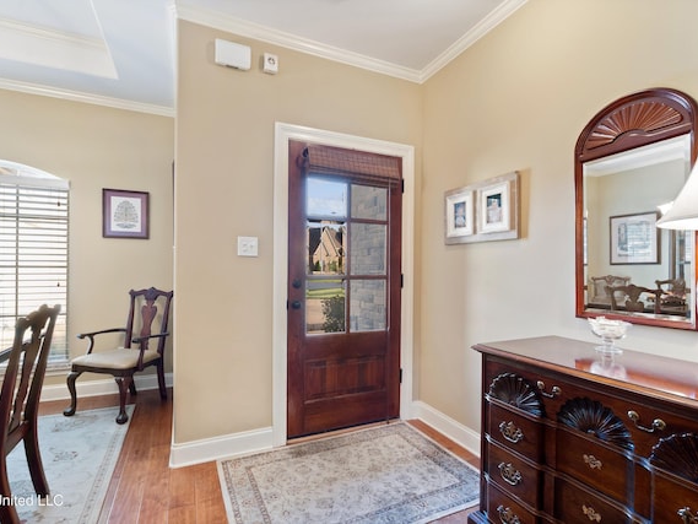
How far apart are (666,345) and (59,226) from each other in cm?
426

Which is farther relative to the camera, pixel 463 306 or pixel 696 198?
pixel 463 306

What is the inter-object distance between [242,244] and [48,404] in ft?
7.85

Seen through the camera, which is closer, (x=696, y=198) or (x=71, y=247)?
(x=696, y=198)

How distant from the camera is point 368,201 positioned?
2.69 meters

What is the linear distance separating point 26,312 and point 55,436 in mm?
1266

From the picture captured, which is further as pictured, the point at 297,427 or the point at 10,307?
the point at 10,307

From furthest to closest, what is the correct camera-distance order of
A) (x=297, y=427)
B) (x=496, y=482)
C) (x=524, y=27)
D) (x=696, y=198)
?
1. (x=297, y=427)
2. (x=524, y=27)
3. (x=496, y=482)
4. (x=696, y=198)

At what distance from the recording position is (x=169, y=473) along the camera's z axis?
204 centimetres

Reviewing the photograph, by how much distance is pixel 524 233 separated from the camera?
2010mm

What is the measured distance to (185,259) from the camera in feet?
7.14

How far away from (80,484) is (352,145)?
8.60 ft

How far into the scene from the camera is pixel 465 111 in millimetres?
2427

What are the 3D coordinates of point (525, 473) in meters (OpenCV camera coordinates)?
(0.68, 0.81, 1.36)

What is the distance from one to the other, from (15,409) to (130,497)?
0.70m

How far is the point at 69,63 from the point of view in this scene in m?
2.80

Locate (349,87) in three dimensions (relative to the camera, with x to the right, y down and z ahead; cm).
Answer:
(0, -129, 263)

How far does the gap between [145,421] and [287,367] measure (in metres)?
1.27

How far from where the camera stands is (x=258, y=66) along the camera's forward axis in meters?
2.35

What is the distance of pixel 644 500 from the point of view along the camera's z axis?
102 centimetres

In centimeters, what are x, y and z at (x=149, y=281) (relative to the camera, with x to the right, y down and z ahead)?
(-191, 19, 341)

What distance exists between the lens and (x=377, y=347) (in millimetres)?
2699

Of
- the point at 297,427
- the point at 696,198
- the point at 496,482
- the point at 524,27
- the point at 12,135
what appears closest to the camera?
the point at 696,198
